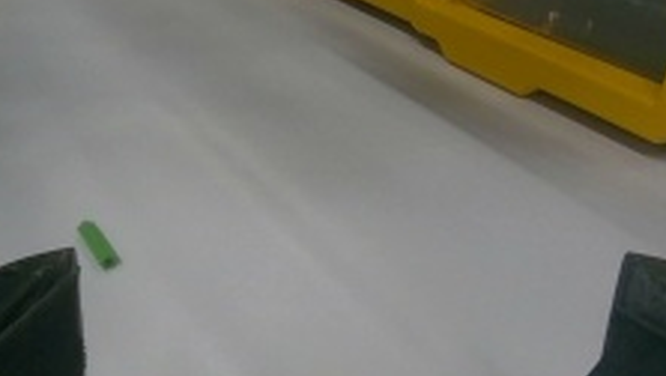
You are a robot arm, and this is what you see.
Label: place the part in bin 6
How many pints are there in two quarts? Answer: There are four pints in two quarts.
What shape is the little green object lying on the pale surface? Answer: It is a short, narrow bar shape.
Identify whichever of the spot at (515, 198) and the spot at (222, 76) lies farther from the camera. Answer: Of the spot at (515, 198) and the spot at (222, 76), the more remote from the camera is the spot at (222, 76).
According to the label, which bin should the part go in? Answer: The part should go in bin 6.
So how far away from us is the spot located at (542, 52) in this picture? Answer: Seen from the camera, the spot located at (542, 52) lies at a depth of 30.2 cm.
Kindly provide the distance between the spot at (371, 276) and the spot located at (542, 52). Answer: The direct distance between the spot at (371, 276) and the spot located at (542, 52) works out to 14.3 cm.
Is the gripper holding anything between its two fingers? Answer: No, it isn't.
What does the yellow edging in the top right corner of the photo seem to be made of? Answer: It seems to be made of plastic.
